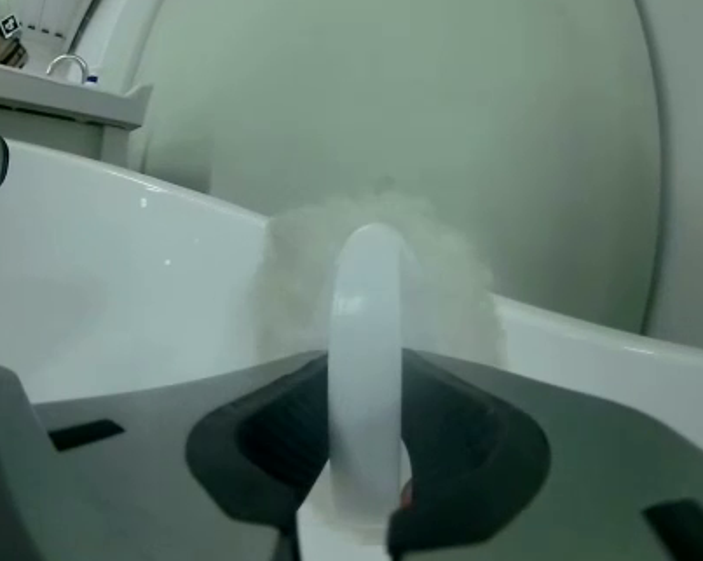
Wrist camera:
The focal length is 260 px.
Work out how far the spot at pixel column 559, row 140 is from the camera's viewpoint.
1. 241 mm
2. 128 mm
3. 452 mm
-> 1. 241 mm
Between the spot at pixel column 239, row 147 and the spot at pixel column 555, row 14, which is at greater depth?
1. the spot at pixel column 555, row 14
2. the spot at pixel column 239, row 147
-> 2. the spot at pixel column 239, row 147
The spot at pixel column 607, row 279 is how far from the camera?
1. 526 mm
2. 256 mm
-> 2. 256 mm
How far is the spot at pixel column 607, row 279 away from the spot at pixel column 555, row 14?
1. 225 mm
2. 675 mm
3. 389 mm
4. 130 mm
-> 3. 389 mm
